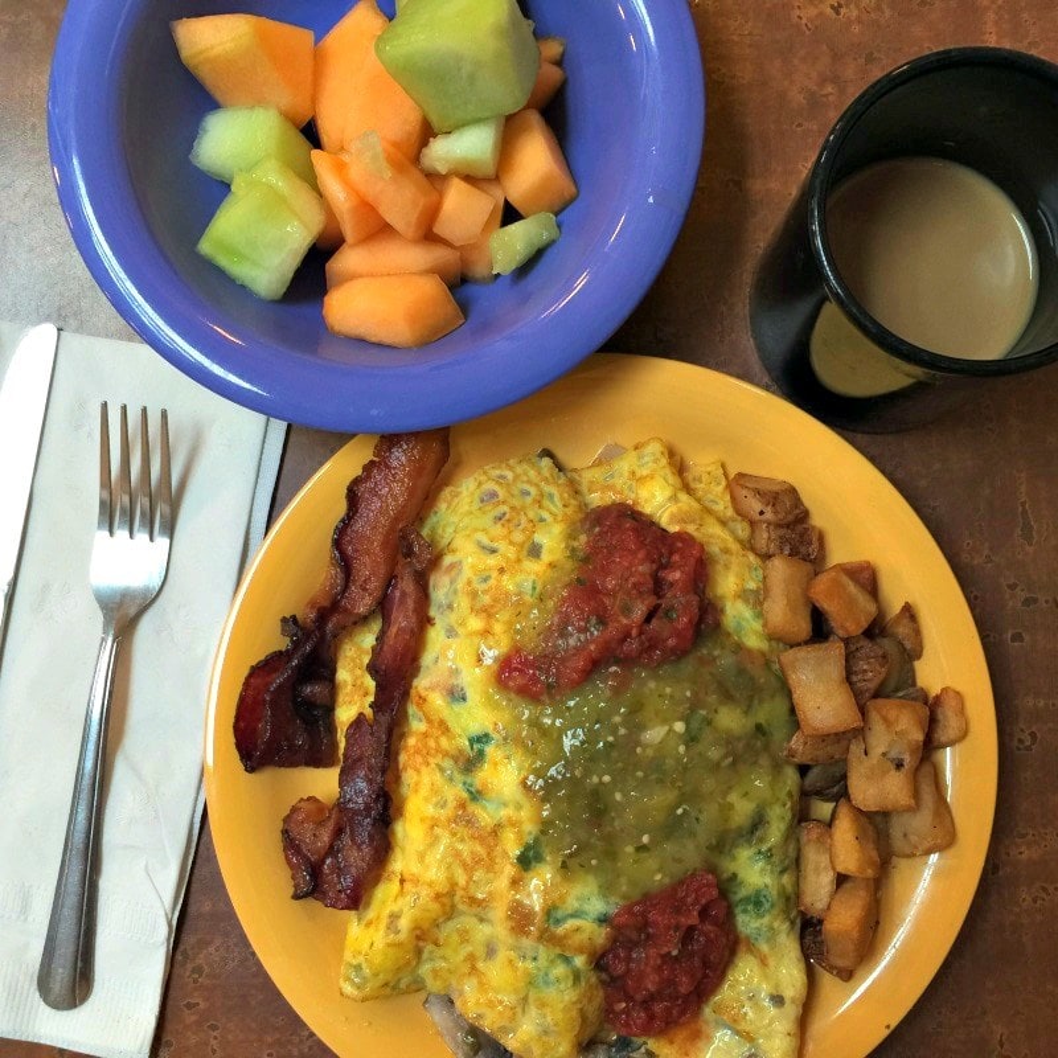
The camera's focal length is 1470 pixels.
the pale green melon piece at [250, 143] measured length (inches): 1.3
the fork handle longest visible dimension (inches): 4.9
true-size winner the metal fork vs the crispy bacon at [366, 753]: metal fork
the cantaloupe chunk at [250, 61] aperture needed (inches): 1.0
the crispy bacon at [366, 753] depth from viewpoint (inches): 17.3
